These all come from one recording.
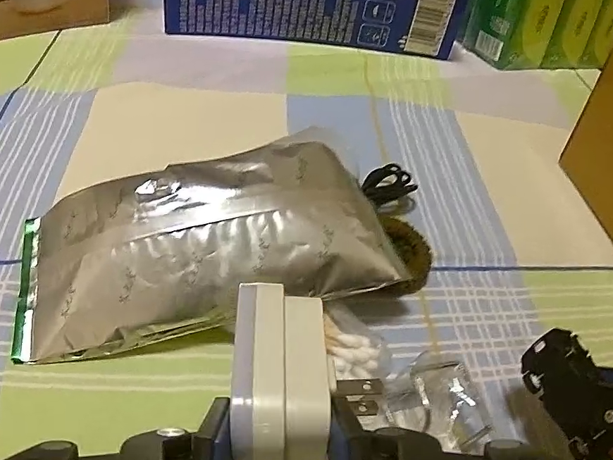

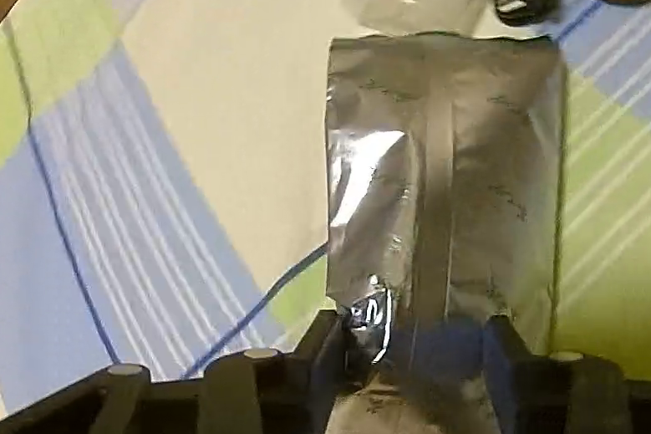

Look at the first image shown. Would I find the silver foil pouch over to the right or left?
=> left
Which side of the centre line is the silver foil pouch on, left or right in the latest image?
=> right
